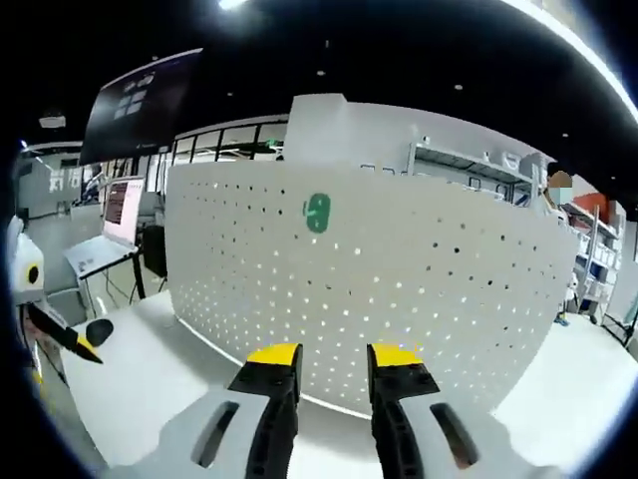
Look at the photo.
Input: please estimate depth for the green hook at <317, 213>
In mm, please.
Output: around 233 mm
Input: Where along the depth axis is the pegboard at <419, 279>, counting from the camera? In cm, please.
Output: around 20.8 cm
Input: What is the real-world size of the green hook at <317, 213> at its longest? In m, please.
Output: around 0.045 m
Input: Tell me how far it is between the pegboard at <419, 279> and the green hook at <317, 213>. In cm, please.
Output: around 13.3 cm
